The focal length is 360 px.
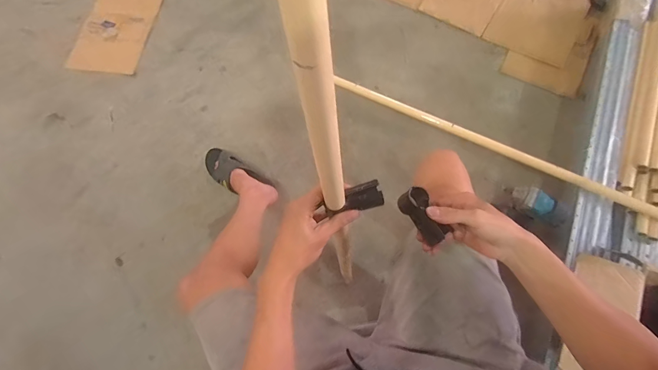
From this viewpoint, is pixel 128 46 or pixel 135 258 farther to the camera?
pixel 128 46

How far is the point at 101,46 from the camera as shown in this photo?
1340 millimetres

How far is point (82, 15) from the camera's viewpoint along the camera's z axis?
141.8 centimetres

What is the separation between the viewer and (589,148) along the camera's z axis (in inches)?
37.24

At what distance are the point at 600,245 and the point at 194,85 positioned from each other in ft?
4.342

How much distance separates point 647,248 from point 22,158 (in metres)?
1.851

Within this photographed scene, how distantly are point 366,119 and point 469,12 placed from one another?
1.961ft

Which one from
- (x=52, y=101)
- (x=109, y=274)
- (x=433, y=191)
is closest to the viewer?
(x=433, y=191)

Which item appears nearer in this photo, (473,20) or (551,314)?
(551,314)

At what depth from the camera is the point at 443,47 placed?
1.265 metres

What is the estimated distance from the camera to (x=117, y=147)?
1175 millimetres

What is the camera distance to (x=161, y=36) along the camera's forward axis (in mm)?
1356

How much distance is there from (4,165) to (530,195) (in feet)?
5.020

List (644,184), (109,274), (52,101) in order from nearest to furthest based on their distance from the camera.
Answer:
(644,184) < (109,274) < (52,101)

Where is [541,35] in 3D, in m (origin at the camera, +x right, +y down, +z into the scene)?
(0.749, -0.527, 1.214)

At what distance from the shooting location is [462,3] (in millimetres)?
1315

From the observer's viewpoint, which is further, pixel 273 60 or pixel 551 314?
pixel 273 60

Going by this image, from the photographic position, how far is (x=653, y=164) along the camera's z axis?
0.876 m

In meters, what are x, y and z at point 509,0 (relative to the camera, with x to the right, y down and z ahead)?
(0.668, -0.681, 1.278)

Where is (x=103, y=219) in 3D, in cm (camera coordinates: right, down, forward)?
(-66.7, 10.3, 109.1)

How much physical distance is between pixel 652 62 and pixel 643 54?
0.124 ft

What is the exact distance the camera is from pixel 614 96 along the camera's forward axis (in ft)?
3.199

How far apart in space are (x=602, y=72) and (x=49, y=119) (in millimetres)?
1773
